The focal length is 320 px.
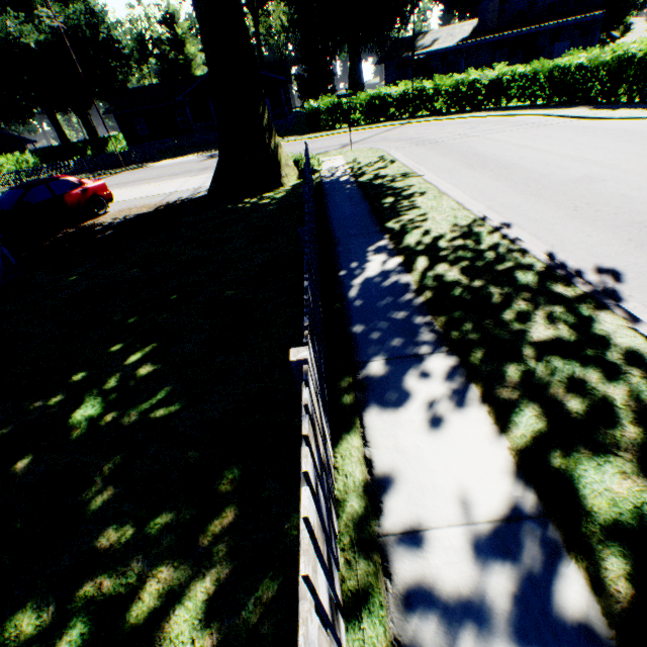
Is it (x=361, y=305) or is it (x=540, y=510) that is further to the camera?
(x=361, y=305)

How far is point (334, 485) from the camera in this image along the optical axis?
2.69m

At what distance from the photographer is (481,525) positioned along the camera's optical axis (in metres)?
2.24

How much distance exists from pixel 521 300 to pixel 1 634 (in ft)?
18.8

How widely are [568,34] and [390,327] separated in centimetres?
4201

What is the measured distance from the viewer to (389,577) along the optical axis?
2.08 meters

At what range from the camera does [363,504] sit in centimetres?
245

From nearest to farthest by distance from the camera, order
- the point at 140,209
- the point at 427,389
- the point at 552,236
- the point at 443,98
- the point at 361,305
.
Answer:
1. the point at 427,389
2. the point at 361,305
3. the point at 552,236
4. the point at 140,209
5. the point at 443,98

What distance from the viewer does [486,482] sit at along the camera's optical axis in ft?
8.06

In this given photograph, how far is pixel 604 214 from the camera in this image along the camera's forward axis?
618 centimetres

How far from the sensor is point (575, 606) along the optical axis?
6.05 feet

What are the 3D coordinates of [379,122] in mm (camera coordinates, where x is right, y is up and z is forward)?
(4531, 16206, 26125)

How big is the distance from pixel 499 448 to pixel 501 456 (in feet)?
0.24

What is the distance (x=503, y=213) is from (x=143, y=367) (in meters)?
7.49

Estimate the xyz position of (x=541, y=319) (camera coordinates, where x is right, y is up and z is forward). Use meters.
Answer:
(2.60, 0.04, 3.86)

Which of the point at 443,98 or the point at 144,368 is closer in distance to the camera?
the point at 144,368

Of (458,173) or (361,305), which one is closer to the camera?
(361,305)

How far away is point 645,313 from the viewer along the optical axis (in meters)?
3.84

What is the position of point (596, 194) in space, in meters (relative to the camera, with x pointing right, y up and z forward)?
(5.96, 2.81, 7.05)

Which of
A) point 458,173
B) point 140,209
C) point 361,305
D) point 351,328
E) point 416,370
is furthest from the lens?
point 140,209

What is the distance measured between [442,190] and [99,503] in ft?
30.5

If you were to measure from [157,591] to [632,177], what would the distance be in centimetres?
1127

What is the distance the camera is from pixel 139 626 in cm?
214
